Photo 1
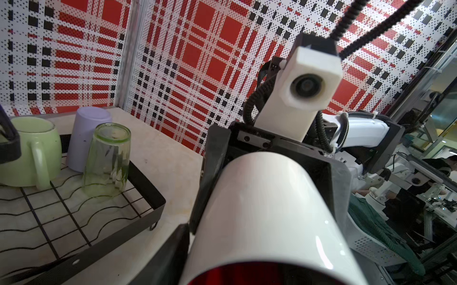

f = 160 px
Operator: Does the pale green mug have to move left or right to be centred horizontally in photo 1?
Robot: Right.
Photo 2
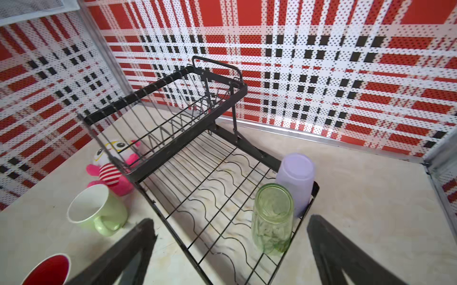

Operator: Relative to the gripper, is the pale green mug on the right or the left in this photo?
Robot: Left.
